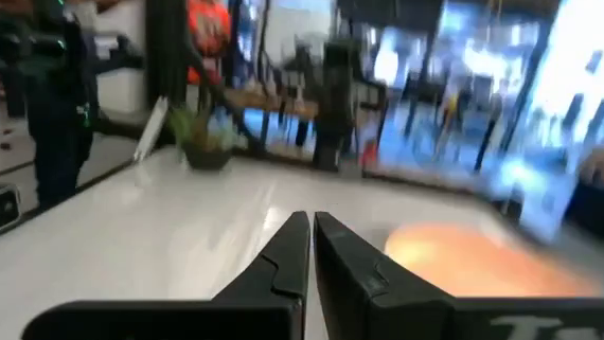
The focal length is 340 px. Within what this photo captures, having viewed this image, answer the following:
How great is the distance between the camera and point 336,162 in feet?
2.504

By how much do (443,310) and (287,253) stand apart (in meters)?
0.043

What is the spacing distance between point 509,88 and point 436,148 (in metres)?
1.102

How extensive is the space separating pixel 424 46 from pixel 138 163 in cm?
440.5

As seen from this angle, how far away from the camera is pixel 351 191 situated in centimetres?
69.9

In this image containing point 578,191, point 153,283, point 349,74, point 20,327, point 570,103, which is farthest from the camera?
point 570,103

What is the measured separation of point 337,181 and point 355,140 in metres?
0.102

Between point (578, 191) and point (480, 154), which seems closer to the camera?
point (578, 191)

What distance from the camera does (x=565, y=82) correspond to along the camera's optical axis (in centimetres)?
417.4

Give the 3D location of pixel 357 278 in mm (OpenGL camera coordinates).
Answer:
(10, -20, -65)

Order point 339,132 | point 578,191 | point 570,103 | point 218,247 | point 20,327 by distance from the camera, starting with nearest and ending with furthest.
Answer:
point 20,327
point 218,247
point 339,132
point 578,191
point 570,103

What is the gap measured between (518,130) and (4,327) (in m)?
5.125

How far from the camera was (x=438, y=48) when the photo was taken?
170.17 inches

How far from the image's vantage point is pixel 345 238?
0.275 feet

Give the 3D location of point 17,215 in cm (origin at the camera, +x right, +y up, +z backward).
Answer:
(-33.4, -5.4, -38.4)

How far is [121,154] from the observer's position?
702mm

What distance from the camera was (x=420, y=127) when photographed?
15.136ft

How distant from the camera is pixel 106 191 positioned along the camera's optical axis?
0.512 meters

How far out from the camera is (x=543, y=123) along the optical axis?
4334 mm

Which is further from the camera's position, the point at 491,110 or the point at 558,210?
the point at 491,110

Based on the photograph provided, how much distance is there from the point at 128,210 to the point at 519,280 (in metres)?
0.528

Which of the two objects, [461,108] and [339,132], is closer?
[339,132]

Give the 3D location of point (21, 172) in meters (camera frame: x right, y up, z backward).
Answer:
(-2.088, -0.016, -2.440)
